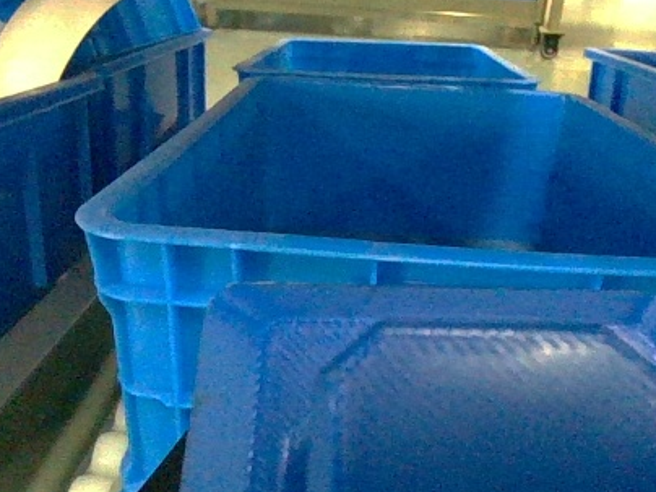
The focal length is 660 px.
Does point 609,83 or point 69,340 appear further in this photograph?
point 609,83

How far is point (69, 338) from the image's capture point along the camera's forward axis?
447mm

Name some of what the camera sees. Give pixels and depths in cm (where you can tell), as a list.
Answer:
- curled white sheet [54, 28]: 57.2 cm
- big blue container [470, 254]

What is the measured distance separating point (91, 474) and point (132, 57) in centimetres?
48.8

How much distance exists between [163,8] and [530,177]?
536 mm

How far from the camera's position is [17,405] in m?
0.39

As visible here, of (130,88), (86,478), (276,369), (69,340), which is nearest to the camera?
(276,369)

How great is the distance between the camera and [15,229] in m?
0.49

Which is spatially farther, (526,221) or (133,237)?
(526,221)

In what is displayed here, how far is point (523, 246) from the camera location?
0.65 m

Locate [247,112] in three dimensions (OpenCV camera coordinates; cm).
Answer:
(-6.7, -11.2, 55.5)

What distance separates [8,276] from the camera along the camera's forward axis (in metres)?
0.49

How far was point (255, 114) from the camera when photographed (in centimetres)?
59.2

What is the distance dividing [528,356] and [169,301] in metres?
0.19

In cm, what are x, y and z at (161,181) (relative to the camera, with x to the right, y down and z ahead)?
(-8.1, -3.1, 32.2)

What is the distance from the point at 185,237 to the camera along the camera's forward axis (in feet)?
0.78

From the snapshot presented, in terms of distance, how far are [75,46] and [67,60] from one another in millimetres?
15

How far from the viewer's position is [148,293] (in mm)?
253
